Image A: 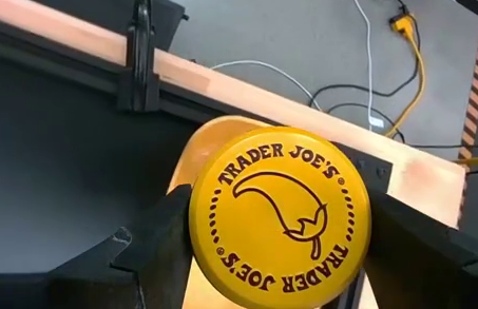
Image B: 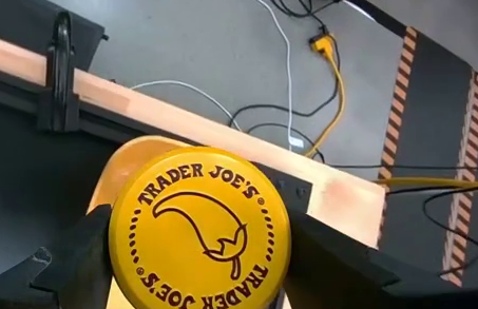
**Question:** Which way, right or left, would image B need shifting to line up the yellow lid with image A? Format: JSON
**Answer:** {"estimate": "right"}

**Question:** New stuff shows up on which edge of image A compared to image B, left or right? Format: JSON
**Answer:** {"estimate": "left"}

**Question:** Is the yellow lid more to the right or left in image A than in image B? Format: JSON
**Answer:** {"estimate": "right"}

